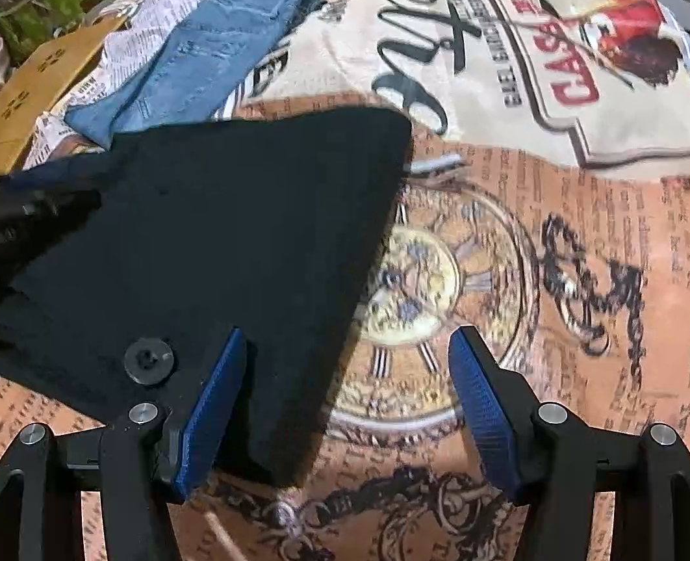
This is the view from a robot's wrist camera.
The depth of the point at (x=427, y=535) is 0.108 m.
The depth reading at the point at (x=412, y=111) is 0.253 m.
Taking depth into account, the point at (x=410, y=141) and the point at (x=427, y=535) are 0.204 m apart.
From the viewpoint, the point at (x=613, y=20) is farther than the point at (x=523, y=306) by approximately 0.112 m.
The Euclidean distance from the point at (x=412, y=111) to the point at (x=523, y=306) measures 0.164 m.
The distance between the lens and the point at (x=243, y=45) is 0.380 m.
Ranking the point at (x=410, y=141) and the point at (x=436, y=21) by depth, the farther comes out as the point at (x=436, y=21).
